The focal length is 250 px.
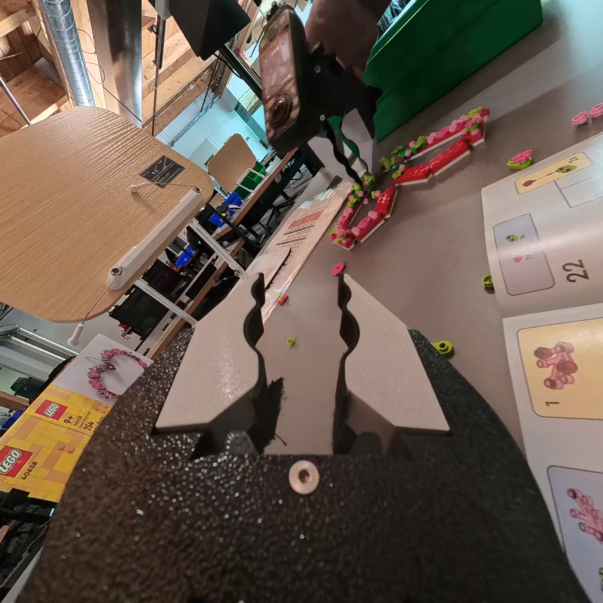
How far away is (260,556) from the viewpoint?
0.040 m

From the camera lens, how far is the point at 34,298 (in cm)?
28.0

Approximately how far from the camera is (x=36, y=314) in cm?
27.5

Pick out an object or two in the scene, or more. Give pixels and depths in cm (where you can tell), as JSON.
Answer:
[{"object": "green bin", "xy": [457, 42], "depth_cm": 31.5}, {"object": "magenta round", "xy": [337, 269]}, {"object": "grey table", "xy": [424, 277], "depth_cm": 18.3}, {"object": "open instruction booklet", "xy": [538, 228], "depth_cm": 13.1}]

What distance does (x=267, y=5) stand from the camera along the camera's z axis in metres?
4.477

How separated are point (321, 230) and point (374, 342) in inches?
12.69

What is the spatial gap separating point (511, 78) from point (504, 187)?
19.1 centimetres

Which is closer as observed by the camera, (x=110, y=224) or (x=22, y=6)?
(x=110, y=224)

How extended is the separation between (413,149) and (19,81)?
5134 millimetres

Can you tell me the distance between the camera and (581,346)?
98 millimetres

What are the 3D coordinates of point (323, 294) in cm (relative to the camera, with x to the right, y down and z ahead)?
(2.3, -0.8, 26.9)

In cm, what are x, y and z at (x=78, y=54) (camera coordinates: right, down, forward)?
(-214.7, -237.0, 243.1)

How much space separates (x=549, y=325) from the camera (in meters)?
0.110

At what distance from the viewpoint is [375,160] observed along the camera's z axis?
1.048 ft

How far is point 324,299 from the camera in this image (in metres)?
0.261

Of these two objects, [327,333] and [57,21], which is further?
[57,21]

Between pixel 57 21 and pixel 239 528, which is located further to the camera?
pixel 57 21

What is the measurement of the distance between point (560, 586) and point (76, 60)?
4.085 m
